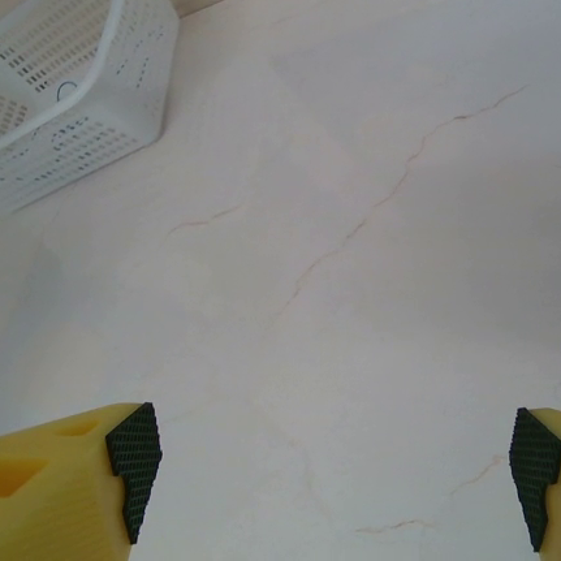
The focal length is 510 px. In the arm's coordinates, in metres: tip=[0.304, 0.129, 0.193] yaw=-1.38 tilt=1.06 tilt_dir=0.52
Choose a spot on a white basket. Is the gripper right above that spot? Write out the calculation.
White basket: at (94, 76)
Spot straight below the gripper: (530, 490)
Gap right in the picture ≈ -0.272 m
Gap up in the picture ≈ 0.309 m
Picture right, in the arm's axes = (cos(yaw), sin(yaw)) = (cos(-1.38), sin(-1.38)) = (0.190, -0.982)
Picture up, in the arm's axes = (-sin(yaw), cos(yaw)) = (0.982, 0.190)
Move = gap right · picture right + gap up · picture up = -0.272 · (0.190, -0.982) + 0.309 · (0.982, 0.190) = (0.252, 0.326) m
Target = tip + move = (0.304, 0.129) + (0.252, 0.326) = (0.556, 0.455) m
Length of the move = √(0.252² + 0.326²) = 0.412 m
Lined up (within 0.02 m)? 0.412 ≥ 0.02, so no
